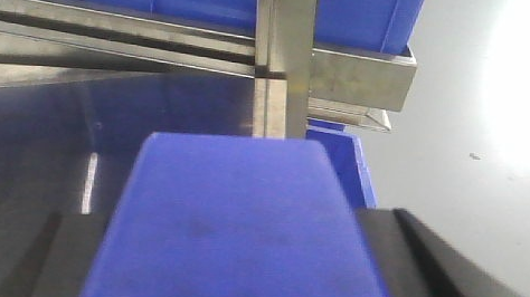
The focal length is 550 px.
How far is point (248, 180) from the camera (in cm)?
9.8
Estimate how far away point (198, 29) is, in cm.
65.4
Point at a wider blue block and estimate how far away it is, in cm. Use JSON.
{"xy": [234, 275], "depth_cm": 7.7}
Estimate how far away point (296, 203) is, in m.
0.092
